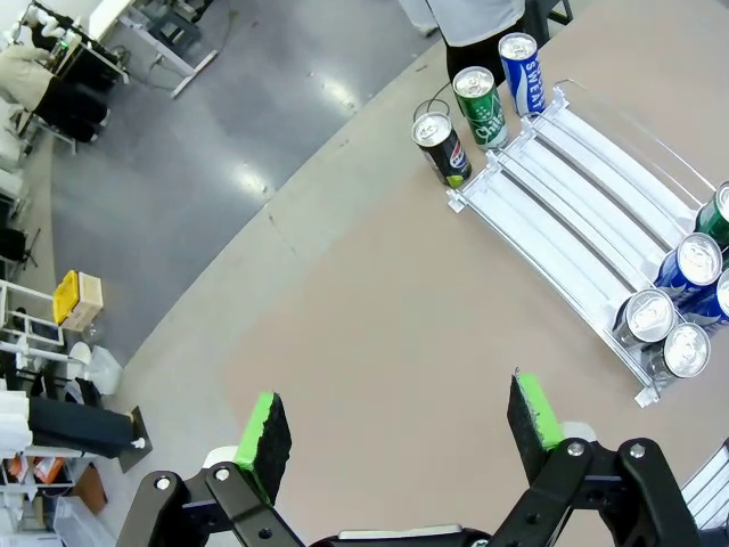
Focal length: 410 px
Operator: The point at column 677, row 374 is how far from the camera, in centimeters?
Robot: 29.5 cm.
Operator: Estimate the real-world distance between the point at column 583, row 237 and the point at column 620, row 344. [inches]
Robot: 5.7 in.
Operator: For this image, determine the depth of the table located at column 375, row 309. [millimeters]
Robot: 584 mm.
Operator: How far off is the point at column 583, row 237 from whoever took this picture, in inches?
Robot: 18.8 in.
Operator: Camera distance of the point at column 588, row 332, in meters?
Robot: 0.452 m.
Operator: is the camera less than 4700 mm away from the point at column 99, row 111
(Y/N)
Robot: Y.
